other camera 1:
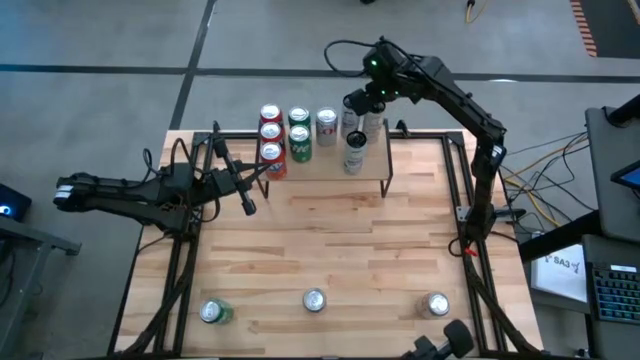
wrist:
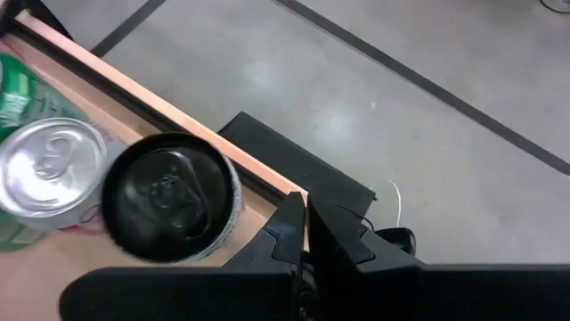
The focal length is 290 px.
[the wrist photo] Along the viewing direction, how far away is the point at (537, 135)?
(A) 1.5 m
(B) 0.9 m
A
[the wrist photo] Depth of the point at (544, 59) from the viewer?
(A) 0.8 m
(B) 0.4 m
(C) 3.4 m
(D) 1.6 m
D
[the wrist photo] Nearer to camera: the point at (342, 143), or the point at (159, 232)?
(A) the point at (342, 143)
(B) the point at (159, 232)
B
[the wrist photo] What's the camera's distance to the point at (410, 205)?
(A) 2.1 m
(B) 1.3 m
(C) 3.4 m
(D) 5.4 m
B
